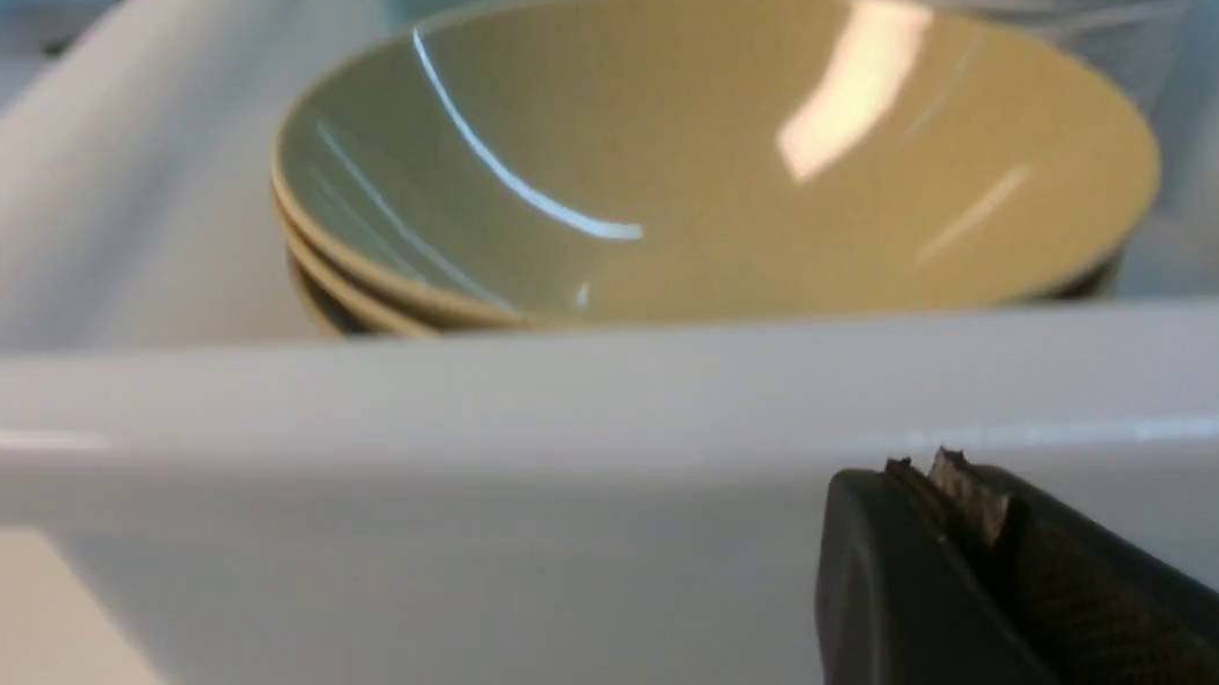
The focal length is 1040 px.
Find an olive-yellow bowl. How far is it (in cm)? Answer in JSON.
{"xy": [648, 152], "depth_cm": 36.7}
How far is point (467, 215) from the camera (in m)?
0.338
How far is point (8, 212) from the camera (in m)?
0.206
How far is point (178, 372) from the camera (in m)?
0.146
